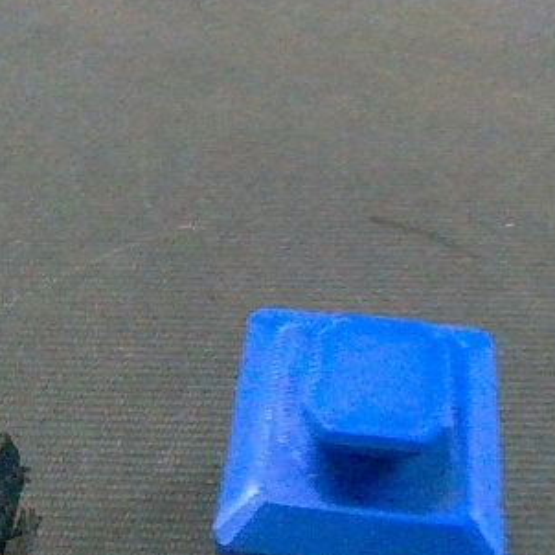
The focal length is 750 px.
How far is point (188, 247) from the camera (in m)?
0.243
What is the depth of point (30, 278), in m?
0.235
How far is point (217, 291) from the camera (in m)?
0.233
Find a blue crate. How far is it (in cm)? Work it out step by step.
Pixel: (361, 526)
Edge pixels: (227, 463), (500, 498)
Size in the image = √((500 - 227)² + (498 - 463)²) = 275 px
Actual size ≈ 4.1 cm
Depth = focal length × actual size / size in the image = 750 × 4.1 / 275 = 11.2 cm
